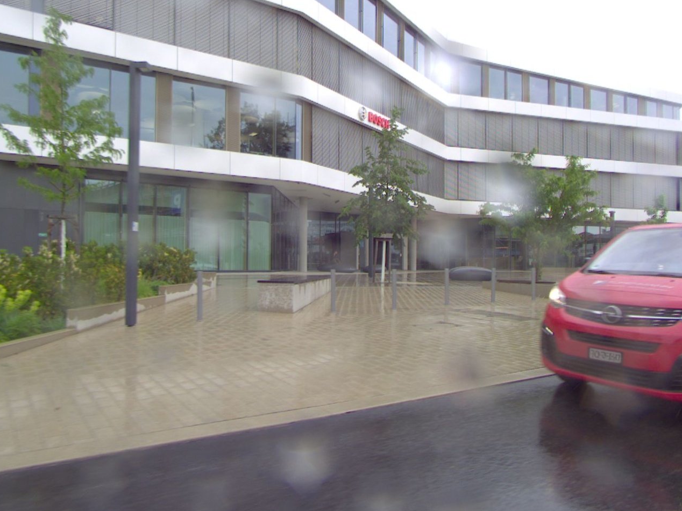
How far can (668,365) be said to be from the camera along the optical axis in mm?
5314

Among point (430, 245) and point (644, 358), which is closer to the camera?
point (644, 358)

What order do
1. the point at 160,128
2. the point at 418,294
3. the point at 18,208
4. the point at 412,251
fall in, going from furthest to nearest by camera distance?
the point at 412,251 > the point at 160,128 > the point at 18,208 > the point at 418,294

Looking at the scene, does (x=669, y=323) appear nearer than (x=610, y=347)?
Yes

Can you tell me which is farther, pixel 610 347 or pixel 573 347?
pixel 573 347

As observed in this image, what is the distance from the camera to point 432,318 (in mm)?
10708

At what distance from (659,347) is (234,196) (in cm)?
3161

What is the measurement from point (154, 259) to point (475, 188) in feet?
117

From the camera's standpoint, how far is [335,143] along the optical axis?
3039cm

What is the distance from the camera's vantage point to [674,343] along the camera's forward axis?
5247 mm

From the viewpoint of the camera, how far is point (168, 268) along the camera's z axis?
46.4 feet

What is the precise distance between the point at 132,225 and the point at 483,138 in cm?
4093

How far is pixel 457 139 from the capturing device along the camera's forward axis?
4473cm

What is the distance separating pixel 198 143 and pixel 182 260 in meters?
10.7

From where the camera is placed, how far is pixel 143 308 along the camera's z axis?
11.1 meters

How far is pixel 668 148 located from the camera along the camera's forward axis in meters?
54.0

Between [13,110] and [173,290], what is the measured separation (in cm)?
530

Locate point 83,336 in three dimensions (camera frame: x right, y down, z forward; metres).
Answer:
(-4.20, 1.28, 8.30)

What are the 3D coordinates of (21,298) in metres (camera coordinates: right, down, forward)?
(-5.59, 0.72, 8.79)

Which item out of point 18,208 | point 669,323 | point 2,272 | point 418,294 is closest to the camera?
point 669,323

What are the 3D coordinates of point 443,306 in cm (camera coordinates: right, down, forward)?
(258, 123, 1389)

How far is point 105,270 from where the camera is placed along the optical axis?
12399mm

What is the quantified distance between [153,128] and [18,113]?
39.8 ft
